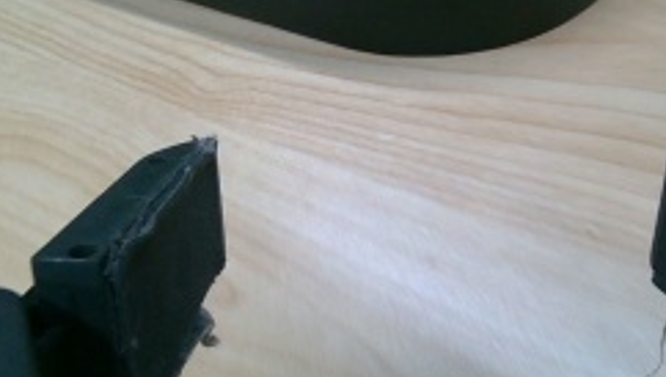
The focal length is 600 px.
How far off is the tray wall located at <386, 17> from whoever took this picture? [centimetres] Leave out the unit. 18.6
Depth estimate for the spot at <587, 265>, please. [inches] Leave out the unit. 5.5
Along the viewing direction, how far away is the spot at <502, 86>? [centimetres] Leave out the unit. 18.1
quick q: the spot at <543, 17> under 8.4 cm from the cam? no
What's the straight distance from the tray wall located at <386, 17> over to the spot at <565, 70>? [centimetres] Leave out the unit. 5.9
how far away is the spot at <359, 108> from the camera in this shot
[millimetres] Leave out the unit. 186
